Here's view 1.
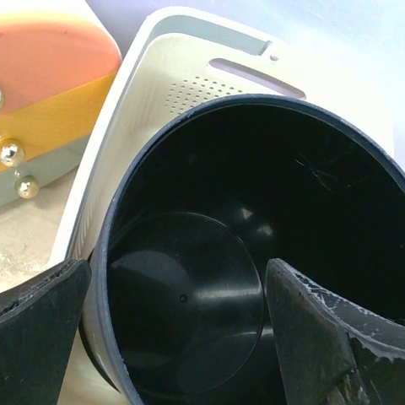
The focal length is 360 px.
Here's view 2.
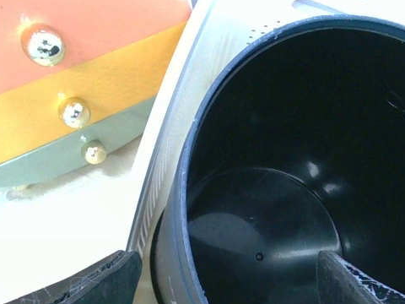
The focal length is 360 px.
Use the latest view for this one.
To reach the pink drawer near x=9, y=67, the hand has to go left.
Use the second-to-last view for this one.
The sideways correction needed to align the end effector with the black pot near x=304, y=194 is 0.104 m to the right.
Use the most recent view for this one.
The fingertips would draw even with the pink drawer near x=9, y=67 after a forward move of 0.123 m.
